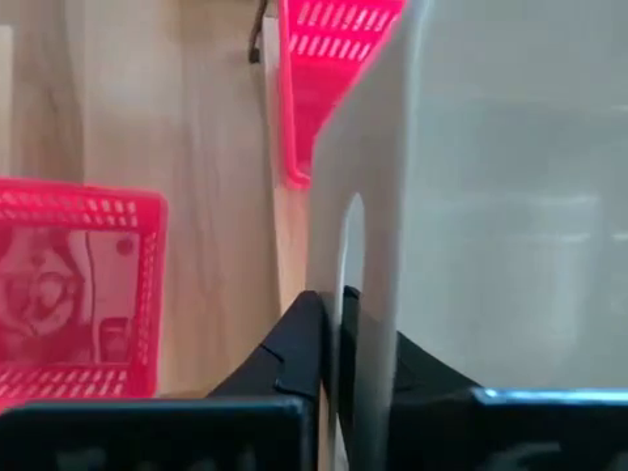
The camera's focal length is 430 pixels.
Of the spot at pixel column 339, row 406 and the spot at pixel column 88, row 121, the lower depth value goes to the spot at pixel column 339, row 406.
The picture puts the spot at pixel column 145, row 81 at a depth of 287 mm.
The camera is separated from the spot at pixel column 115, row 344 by 258 mm.
